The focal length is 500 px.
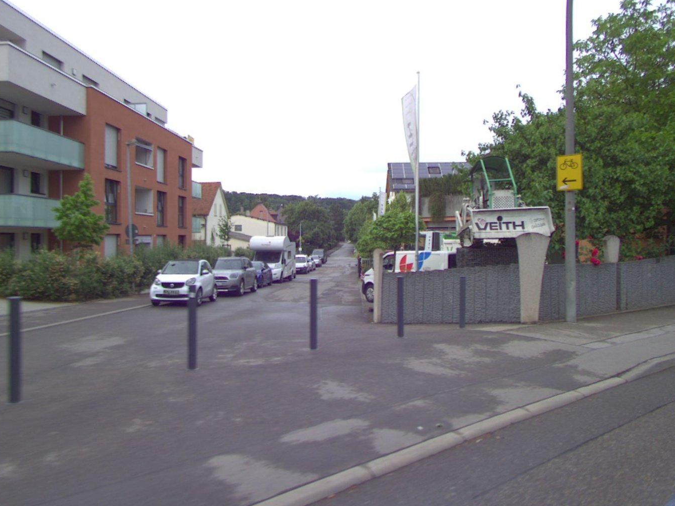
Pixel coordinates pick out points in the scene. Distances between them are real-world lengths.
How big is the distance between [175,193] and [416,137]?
81.4 ft

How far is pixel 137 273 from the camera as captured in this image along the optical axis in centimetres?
1899

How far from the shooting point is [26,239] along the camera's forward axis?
22408mm

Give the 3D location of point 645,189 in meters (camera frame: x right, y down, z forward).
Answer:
(7.82, -1.56, 13.33)

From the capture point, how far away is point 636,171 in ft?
43.3

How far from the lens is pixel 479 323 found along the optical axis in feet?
31.9

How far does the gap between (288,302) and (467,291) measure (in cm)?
966

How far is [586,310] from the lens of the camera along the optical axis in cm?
1058

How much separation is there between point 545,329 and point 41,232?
23715 mm

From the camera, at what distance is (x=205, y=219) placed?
49711mm

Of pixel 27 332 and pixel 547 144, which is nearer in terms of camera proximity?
pixel 27 332

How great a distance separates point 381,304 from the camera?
40.7ft

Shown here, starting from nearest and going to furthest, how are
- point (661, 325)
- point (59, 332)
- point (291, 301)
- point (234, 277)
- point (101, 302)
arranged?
point (661, 325), point (59, 332), point (101, 302), point (291, 301), point (234, 277)

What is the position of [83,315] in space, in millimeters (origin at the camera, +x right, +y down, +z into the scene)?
(-6756, 1596, 12797)

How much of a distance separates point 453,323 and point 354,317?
13.6 ft

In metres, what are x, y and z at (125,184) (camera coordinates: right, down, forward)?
(-12.16, -3.77, 27.63)

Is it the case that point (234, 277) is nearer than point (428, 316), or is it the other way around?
point (428, 316)

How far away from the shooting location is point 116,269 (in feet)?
57.0

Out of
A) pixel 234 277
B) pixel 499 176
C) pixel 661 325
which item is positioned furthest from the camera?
pixel 234 277

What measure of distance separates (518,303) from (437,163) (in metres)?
62.1

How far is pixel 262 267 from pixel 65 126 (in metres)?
12.2

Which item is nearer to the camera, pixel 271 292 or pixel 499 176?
pixel 499 176

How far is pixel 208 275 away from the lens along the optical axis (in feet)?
56.9
